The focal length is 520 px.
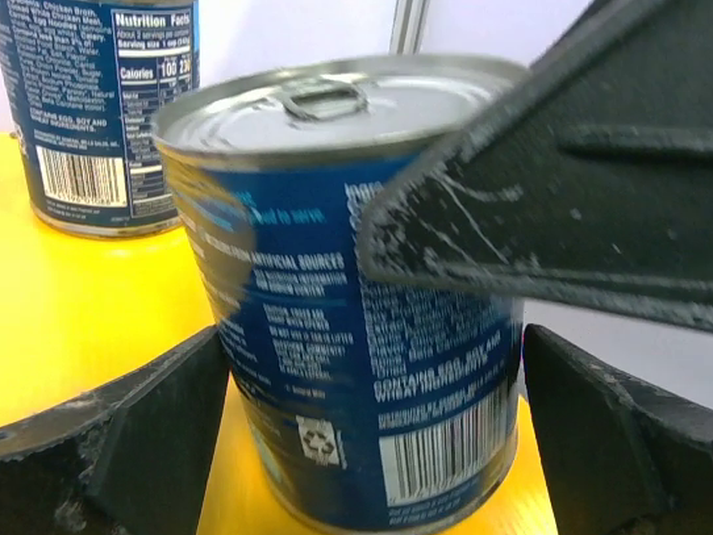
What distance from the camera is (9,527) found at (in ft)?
0.208

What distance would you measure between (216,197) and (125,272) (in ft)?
0.552

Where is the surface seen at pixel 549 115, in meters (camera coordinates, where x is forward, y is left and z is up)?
(0.069, -0.027, 0.021)

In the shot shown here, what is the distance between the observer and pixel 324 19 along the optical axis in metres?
0.559

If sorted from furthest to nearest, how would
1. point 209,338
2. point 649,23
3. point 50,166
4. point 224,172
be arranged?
1. point 50,166
2. point 209,338
3. point 224,172
4. point 649,23

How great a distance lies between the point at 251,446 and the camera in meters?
0.173

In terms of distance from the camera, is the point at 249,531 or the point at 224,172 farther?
the point at 249,531

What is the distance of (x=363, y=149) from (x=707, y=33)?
4.9 centimetres

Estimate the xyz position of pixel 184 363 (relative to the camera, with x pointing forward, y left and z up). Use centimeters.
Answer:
(11.6, 3.8, -2.1)

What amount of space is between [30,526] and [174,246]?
0.675 feet

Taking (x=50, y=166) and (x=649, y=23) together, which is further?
(x=50, y=166)

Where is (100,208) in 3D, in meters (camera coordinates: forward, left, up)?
(0.245, 0.119, 0.028)

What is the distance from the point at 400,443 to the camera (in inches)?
4.43

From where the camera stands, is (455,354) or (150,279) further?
(150,279)

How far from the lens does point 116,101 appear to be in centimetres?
22.1

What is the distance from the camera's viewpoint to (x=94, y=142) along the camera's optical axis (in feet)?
0.748

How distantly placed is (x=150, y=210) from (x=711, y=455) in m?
0.249

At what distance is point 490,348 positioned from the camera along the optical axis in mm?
110

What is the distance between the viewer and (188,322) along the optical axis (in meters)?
0.217

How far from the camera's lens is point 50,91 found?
216 millimetres

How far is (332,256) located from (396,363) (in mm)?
26

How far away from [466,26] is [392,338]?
0.649 metres

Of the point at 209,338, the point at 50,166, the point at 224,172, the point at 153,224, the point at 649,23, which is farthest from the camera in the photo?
the point at 153,224
